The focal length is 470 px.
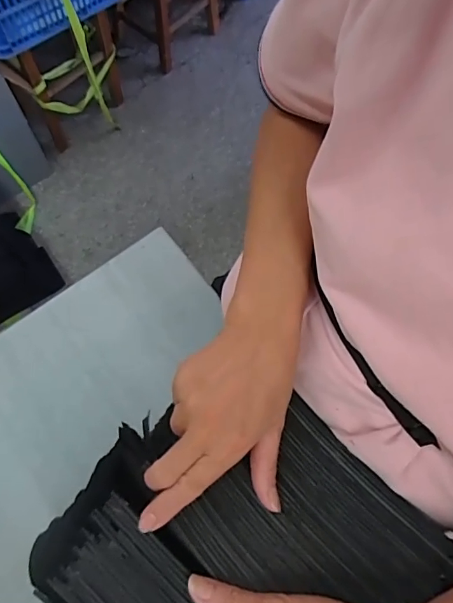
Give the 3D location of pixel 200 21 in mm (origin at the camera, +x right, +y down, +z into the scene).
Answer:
(-95, -981, 1580)

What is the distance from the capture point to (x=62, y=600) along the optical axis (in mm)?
337

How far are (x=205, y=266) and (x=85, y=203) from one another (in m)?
0.430

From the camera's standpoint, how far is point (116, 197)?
4.676ft

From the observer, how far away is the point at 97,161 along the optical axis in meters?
1.470

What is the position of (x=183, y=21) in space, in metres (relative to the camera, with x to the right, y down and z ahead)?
(-0.146, -0.939, 1.512)

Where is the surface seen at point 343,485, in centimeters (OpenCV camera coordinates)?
(8.9, 14.1, 37.1)

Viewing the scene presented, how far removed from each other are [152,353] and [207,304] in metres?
0.090

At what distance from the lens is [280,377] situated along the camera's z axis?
1.100 feet

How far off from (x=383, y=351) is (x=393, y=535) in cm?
16.5

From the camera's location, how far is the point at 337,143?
24.1cm

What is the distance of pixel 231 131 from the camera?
1.527 meters

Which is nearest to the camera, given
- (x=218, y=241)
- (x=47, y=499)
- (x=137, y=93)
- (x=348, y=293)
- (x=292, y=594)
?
(x=348, y=293)

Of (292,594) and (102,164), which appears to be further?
(102,164)

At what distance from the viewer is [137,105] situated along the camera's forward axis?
4.955ft

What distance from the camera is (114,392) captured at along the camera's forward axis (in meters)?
0.527

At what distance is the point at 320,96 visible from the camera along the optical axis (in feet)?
1.059

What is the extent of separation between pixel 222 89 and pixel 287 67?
1368 mm

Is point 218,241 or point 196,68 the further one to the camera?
point 196,68

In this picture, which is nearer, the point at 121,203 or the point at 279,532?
the point at 279,532

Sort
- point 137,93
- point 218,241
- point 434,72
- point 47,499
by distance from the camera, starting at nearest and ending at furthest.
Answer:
point 434,72
point 47,499
point 218,241
point 137,93

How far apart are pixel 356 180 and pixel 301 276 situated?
0.115 m

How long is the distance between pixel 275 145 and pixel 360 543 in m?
0.311
